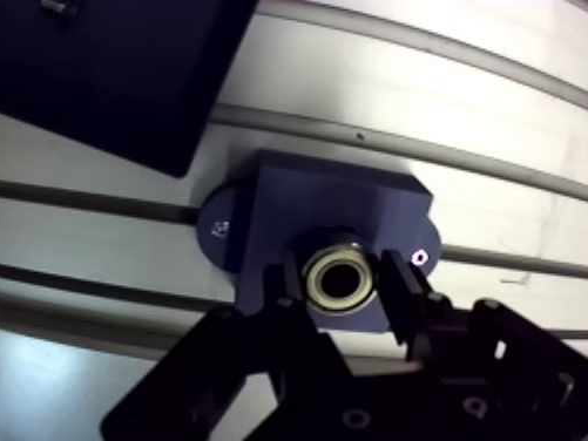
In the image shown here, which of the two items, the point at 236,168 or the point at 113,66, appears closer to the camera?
the point at 113,66

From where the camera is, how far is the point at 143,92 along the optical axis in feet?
0.571

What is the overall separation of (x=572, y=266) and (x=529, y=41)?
0.148 m

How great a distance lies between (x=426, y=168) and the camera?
0.681 feet

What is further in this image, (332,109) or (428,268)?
(428,268)

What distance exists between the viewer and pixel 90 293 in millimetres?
222

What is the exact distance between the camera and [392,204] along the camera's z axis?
0.611 feet

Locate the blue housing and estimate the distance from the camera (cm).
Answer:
(331, 202), 18.3 cm

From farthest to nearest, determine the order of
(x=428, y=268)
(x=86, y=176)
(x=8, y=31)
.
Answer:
(x=428, y=268) → (x=86, y=176) → (x=8, y=31)

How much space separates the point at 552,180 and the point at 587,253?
0.062 metres

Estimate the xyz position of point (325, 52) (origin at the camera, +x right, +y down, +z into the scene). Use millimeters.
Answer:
(14, -71, 181)

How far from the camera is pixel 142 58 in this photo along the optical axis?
16.8 centimetres

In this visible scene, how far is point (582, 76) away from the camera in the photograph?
0.632 feet

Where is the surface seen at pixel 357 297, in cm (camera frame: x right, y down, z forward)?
(2.6, 3.1, 18.1)

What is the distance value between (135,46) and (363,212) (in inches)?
4.59

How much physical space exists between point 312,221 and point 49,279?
0.484 ft

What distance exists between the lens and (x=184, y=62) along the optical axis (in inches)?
6.75

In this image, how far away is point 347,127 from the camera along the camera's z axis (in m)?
0.200

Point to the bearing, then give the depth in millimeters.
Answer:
(338, 278), 182 millimeters
